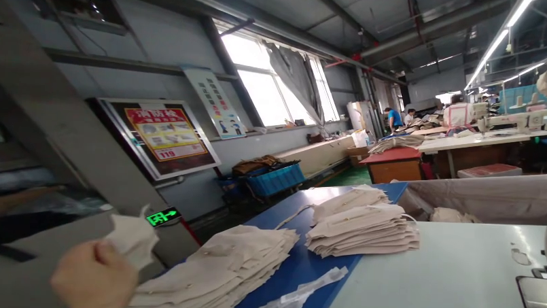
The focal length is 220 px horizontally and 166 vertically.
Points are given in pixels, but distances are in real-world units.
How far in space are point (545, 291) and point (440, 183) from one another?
2.646ft

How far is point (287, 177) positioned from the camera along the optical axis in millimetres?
2863

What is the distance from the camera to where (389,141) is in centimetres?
235.0

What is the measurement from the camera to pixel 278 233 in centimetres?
66.1

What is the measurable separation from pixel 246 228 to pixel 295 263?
0.216 meters

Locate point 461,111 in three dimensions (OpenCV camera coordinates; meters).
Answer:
(2.269, -0.804, 2.262)

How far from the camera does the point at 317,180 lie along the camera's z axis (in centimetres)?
387.7

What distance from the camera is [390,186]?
38.30 inches

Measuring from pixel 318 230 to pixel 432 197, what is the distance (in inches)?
31.02

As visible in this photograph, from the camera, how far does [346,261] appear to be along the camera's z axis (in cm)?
49.3

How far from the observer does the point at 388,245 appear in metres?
0.465

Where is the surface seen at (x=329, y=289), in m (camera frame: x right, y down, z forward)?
(0.097, 0.373, 0.412)

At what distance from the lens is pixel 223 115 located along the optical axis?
365.5cm

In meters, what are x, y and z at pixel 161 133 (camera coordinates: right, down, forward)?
(-1.052, -0.254, 3.038)

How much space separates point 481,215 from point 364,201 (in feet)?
2.410

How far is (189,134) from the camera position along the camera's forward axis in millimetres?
3215

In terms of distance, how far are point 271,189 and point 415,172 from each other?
1.662 metres
